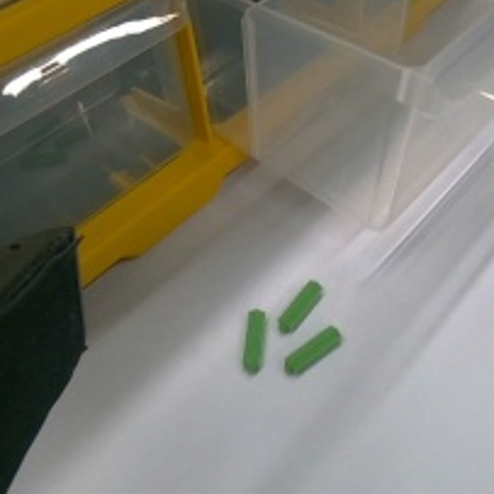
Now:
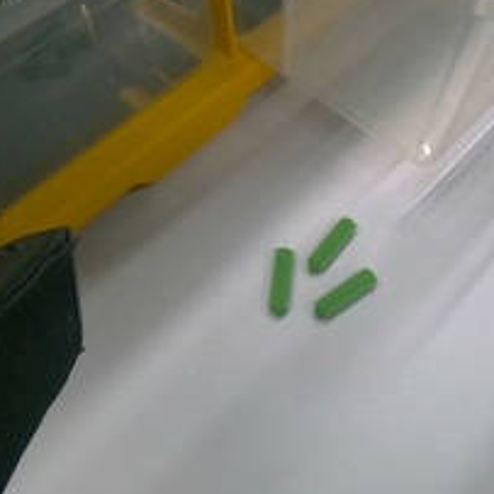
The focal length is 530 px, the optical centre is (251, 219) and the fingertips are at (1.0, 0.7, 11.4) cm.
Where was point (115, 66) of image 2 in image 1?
[106, 154]
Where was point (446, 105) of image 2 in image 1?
[389, 178]
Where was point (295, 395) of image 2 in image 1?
[268, 446]
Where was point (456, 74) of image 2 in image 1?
[391, 151]
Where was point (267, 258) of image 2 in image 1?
[242, 320]
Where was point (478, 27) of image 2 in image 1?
[401, 112]
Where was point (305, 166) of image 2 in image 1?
[276, 237]
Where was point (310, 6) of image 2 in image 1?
[276, 98]
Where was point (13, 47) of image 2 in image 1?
[17, 139]
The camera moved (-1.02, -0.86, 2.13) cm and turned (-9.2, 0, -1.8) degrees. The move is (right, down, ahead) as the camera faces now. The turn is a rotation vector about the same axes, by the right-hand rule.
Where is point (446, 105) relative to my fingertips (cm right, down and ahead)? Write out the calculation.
Same point in image 1: (389, 178)
Lens distortion: small
Corrected for the turn = (389, 178) rotated by (9.2, 0, 1.8) degrees = (395, 95)
Shift in x = 395 - 446 = -51 px
Pixels from centre = 395 - 251 = 144 px
Depth = (focal length * move right - pixels from centre * move ahead) / shift = (530 * (-1.02) - 144 * 2.13) / (-51) = (-540.6 - 306.72) / (-51) = -847.32 / (-51) = 16.6 cm
Right of the camera = (x - centre x) * depth / focal length = (446 - 251) * 16.6 / 530 = 6.1 cm
Down from the camera = (y - centre y) * depth / focal length = (105 - 219) * 16.6 / 530 = -3.6 cm
Offset = (right, down, depth) - fingertips = (6.1, -3.6, 16.6) - (1.0, 0.7, 11.4) = (5.1, -4.3, 5.2) cm
Would closing now pinch that exact spot? no
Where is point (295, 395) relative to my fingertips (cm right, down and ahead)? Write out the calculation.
Same point in image 1: (268, 446)
Lens distortion: small
Corrected for the turn = (268, 446) rotated by (9.2, 0, 1.8) degrees = (262, 351)
Shift in y = 351 - 395 = -44 px
Pixels from centre = 351 - 219 = 132 px
Depth = (focal length * move down - pixels from centre * move ahead) / shift = (530 * (-0.86) - 132 * 2.13) / (-44) = (-455.8 - 281.16) / (-44) = -736.96 / (-44) = 16.7 cm
Right of the camera = (x - centre x) * depth / focal length = (295 - 251) * 16.7 / 530 = 1.4 cm
Down from the camera = (y - centre y) * depth / focal length = (395 - 219) * 16.7 / 530 = 5.5 cm
Offset = (right, down, depth) - fingertips = (1.4, 5.5, 16.7) - (1.0, 0.7, 11.4) = (0.4, 4.8, 5.3) cm
Would closing now pinch that exact spot? no
